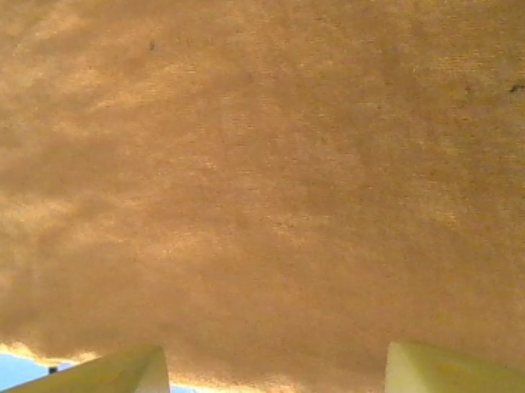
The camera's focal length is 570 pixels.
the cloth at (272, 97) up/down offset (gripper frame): 0.9 inches up.
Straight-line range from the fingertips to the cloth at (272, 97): 3.0 inches.
